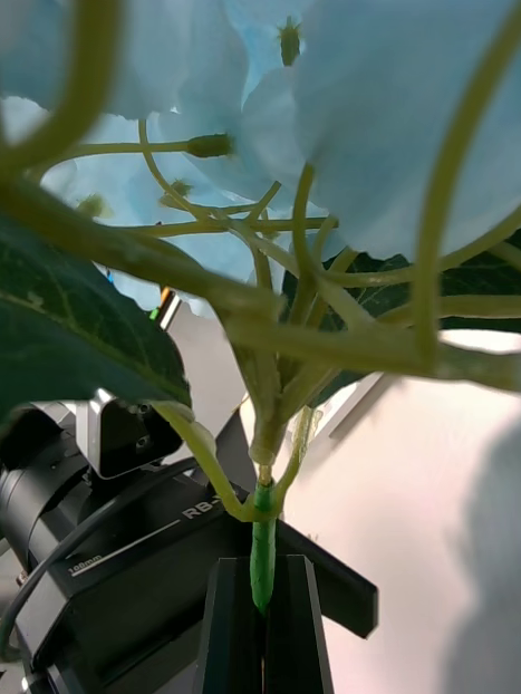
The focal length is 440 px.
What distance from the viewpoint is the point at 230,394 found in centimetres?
284.7

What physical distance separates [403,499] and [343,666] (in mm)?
214

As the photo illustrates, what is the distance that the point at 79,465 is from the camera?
0.223 metres

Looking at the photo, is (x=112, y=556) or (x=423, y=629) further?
(x=423, y=629)

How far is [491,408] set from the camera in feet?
1.698

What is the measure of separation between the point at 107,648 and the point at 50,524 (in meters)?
0.062

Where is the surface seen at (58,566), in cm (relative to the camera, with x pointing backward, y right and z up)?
(-16.5, -7.8, -8.4)

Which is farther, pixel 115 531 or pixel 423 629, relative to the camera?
pixel 423 629

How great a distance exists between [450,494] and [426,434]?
0.089m

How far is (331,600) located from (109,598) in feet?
0.297

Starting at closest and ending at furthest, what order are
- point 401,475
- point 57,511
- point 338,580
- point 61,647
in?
point 61,647
point 338,580
point 57,511
point 401,475

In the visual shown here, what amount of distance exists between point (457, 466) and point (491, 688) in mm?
211

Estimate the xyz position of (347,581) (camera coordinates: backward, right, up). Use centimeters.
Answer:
(-18.1, 3.6, -9.8)

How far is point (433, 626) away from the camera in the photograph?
46.0 cm

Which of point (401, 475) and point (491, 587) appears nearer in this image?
point (491, 587)

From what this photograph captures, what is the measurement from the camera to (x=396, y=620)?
49.7cm

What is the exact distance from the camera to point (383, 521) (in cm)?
57.7

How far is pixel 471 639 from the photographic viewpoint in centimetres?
42.3

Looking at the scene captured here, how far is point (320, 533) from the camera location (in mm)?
662

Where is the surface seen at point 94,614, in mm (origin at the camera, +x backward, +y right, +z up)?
(-159, -62, -99)

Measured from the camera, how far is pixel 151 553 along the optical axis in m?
0.171

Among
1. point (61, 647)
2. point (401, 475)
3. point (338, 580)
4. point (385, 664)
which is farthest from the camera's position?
point (401, 475)

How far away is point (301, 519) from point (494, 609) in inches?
13.30
